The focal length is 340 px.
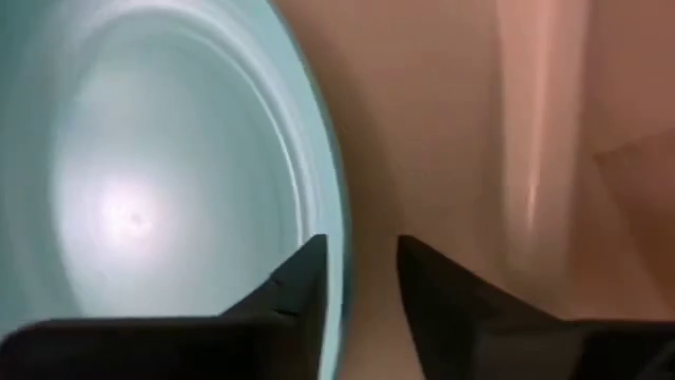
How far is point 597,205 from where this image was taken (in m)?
0.092

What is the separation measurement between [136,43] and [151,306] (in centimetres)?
11.3

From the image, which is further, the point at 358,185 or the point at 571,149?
the point at 358,185

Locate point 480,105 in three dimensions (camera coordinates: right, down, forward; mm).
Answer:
(42, -26, 101)

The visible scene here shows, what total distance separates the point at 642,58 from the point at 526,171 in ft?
0.126

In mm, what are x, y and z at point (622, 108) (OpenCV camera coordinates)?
(74, -22, 88)

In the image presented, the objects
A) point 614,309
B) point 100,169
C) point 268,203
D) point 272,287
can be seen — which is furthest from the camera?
point 100,169

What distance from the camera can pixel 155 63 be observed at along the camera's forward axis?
137 mm

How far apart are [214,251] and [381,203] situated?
7.0 cm

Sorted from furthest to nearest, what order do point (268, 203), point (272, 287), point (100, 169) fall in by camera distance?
point (100, 169)
point (268, 203)
point (272, 287)

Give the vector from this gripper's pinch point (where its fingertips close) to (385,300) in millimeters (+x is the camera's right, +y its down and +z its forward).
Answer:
(6, 19, 10)

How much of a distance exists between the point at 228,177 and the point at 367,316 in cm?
7.3

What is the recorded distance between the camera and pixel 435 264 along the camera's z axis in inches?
3.24

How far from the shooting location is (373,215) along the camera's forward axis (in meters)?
0.116

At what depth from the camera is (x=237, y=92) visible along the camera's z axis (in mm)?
125

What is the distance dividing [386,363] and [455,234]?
0.174 feet

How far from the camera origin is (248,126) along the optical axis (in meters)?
0.125

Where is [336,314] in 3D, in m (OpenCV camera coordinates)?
(-0.001, 0.042, 0.119)

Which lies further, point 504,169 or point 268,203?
point 268,203

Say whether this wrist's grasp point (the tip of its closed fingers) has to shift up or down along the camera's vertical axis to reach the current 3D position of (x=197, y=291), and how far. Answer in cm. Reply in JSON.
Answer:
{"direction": "down", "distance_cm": 2.2}

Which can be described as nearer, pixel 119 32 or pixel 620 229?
pixel 620 229

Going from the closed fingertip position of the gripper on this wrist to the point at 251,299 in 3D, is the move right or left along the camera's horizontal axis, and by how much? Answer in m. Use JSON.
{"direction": "left", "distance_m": 0.027}

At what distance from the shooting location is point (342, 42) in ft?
0.378

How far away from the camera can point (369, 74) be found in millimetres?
113

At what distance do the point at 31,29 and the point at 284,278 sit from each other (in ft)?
0.569

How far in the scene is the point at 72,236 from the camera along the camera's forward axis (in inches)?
6.37

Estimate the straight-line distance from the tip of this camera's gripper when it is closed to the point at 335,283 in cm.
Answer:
1.8
